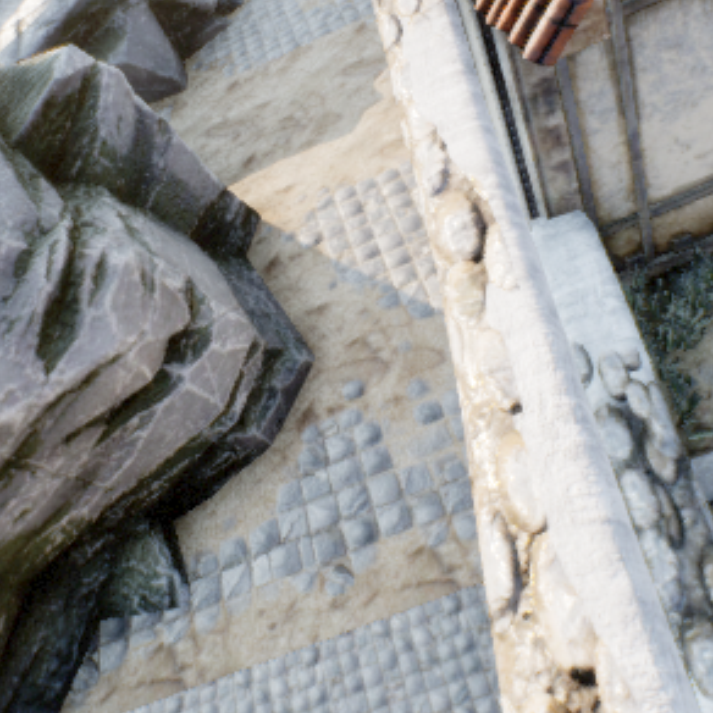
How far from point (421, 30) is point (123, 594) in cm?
468

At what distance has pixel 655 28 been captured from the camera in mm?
4809

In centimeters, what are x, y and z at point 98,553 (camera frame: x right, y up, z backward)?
(-201, -145, -625)

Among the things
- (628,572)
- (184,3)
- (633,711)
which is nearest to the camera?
(633,711)

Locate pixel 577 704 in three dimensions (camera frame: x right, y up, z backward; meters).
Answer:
(0.51, -0.80, -2.10)

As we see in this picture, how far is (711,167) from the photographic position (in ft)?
19.0

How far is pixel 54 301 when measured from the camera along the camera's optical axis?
5.02m

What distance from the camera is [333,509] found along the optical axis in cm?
619

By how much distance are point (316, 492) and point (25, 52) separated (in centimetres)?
766

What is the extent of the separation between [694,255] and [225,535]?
4261mm

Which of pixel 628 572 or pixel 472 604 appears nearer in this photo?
pixel 628 572

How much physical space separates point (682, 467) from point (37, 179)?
4.81 m

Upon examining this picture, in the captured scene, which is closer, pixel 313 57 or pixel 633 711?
pixel 633 711

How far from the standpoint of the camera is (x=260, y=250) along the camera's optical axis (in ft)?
27.1

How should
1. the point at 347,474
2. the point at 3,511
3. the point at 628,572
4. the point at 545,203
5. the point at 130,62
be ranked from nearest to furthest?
the point at 628,572, the point at 3,511, the point at 545,203, the point at 347,474, the point at 130,62

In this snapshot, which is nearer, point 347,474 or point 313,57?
point 347,474

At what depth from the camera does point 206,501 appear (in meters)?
6.59

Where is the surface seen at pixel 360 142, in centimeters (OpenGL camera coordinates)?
(3, 253, -882)

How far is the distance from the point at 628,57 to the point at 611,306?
1614mm

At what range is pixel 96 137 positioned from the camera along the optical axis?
6776mm

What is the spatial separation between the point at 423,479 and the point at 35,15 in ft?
28.5

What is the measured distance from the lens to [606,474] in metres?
2.47

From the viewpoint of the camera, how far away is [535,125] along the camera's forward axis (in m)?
5.16
